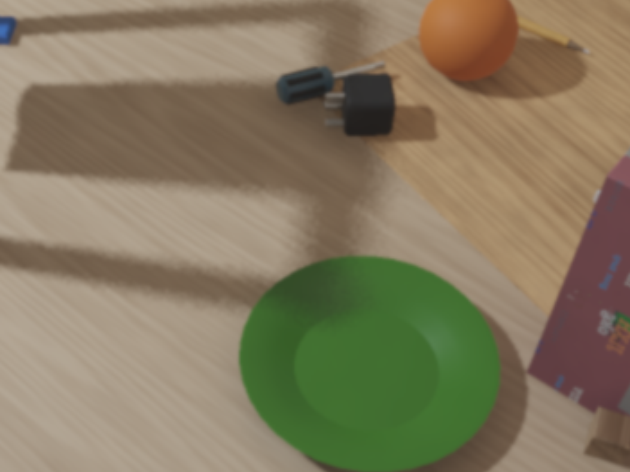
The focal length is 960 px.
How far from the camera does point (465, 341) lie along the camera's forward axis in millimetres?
660

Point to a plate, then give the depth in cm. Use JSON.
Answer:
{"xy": [368, 363], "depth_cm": 65.5}

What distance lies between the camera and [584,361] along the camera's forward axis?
616 millimetres

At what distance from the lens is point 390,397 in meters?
0.638

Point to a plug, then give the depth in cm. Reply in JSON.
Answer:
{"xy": [363, 104], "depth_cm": 77.9}

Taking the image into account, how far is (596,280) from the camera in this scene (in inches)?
22.32

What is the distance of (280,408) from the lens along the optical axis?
0.618m

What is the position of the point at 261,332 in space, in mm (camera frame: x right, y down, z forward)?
(-37, 67, 654)

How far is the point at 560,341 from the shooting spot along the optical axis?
0.619 meters

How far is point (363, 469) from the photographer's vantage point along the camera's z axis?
585 mm

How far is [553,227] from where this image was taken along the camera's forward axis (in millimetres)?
750

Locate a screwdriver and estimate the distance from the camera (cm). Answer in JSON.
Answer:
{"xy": [315, 81], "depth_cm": 81.9}
